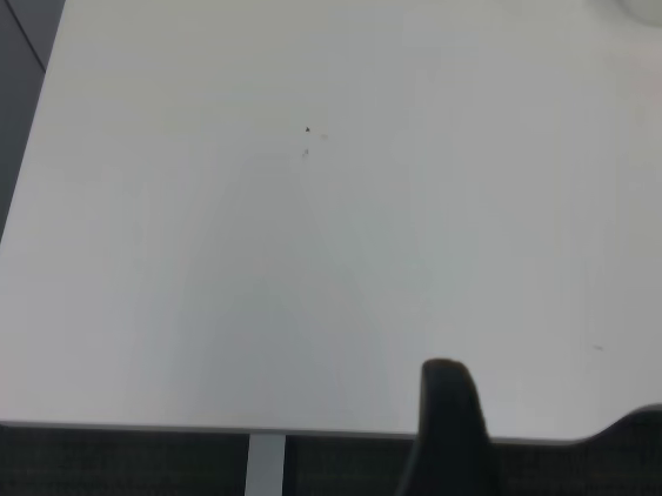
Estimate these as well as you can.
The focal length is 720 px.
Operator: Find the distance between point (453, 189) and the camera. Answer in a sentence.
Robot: The photo places point (453, 189) at a depth of 53.8 cm.
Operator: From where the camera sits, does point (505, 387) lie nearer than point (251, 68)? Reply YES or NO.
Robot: YES
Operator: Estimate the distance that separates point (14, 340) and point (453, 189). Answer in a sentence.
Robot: The vector from point (14, 340) to point (453, 189) has a length of 32.8 cm.
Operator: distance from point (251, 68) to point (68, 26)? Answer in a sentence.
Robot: As the crow flies, point (251, 68) to point (68, 26) is 16.7 cm.
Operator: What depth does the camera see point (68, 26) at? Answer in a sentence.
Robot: The distance between the lens and point (68, 26) is 62.7 cm.
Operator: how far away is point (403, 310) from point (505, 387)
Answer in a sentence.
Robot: The real-world distance between point (505, 387) and point (403, 310) is approximately 8.3 cm.
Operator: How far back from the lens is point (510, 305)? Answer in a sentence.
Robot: Point (510, 305) sits 49.4 cm from the camera.
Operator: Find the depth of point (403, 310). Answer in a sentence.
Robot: The camera sees point (403, 310) at a depth of 49.5 cm.
